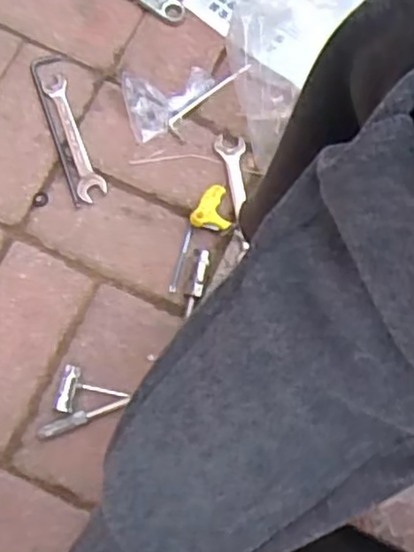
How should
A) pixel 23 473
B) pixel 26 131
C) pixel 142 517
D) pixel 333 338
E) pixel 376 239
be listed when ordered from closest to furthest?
pixel 376 239, pixel 333 338, pixel 142 517, pixel 23 473, pixel 26 131

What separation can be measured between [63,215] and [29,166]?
65 mm

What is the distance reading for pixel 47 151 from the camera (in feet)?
2.246

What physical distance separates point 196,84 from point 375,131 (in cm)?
50.7

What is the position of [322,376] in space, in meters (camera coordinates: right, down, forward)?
(0.043, 0.037, 0.251)

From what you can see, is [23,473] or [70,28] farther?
[70,28]

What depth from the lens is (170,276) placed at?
0.672 metres

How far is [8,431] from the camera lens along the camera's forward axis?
61.3 centimetres

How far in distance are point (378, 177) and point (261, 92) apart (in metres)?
0.530

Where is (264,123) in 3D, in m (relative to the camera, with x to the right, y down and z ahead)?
(0.061, -0.161, 0.707)

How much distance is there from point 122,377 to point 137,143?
0.239 metres

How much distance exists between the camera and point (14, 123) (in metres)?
0.689

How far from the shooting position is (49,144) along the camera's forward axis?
2.254 ft

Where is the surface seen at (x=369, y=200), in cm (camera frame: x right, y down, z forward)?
(5.3, -2.4, 21.9)

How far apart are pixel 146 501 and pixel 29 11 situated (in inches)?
23.09

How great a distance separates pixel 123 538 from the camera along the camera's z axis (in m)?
0.310

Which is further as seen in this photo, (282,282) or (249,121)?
(249,121)

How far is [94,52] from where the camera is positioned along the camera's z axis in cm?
71.0

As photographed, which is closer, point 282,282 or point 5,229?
point 282,282

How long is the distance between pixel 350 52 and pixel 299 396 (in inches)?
5.63

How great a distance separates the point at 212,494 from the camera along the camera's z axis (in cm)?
28.9

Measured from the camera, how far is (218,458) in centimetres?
28.1

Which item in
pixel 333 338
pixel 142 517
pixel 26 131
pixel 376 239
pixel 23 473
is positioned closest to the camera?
pixel 376 239
